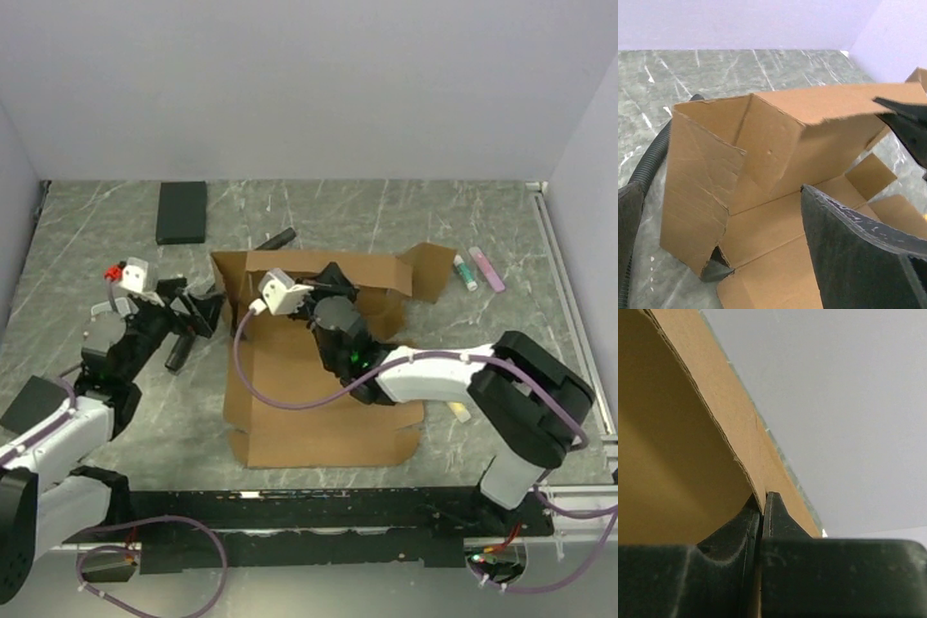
[request] depth of the black ribbed tube near column 650, row 161
Reply in plain English.
[reply] It's 32cm away.
[request] Let me know the depth of the point at column 650, row 185. Reply in plain English.
[reply] Approximately 31cm.
[request] Of the point at column 745, row 267 and the point at column 830, row 233, which sits deeper in the scene? Reply in plain English.
[reply] It would be the point at column 745, row 267.
[request] At what distance from the camera does the point at column 871, row 129 appear? Reply in plain English.
[reply] The camera is 37cm from the point at column 871, row 129.
[request] Compute the norm of the vector from the black ribbed tube near column 650, row 161 to the point at column 745, row 267. Reply in plain English.
[reply] The distance is about 17cm.
[request] The point at column 843, row 134: how much farther than the point at column 664, row 243? Reply in plain English.
[reply] The point at column 843, row 134 sits 6cm further back.
